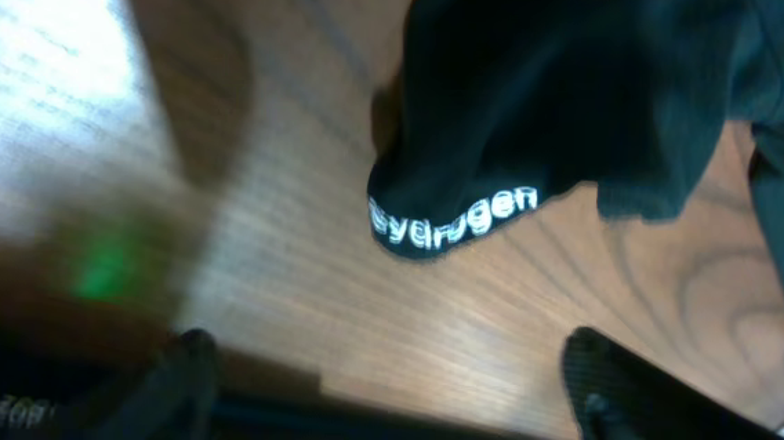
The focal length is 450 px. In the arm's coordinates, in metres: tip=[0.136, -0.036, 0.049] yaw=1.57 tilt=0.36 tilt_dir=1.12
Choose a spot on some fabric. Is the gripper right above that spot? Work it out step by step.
Fabric: at (591, 48)
Going straight down, the gripper lands at: (327, 190)
Offset right in the picture: about 0.075 m
Offset up in the picture: about 0.044 m
Picture right, in the arm's axes = (cos(yaw), sin(yaw)) = (cos(1.57), sin(1.57)) = (0.001, 1.000)
Picture up, in the arm's axes = (-sin(yaw), cos(yaw)) = (-1.000, 0.001)
Move = offset right * picture right + offset up * picture up = 0.075 * (0.001, 1.000) + 0.044 * (-1.000, 0.001) = (-0.044, 0.075) m
New position = tip + move = (0.136, -0.036) + (-0.044, 0.075) = (0.092, 0.039) m
Distance to move = sqrt((-0.044)^2 + 0.075^2) = 0.087 m
Lined up (within 0.02 m)? 0.087 >= 0.02, so no
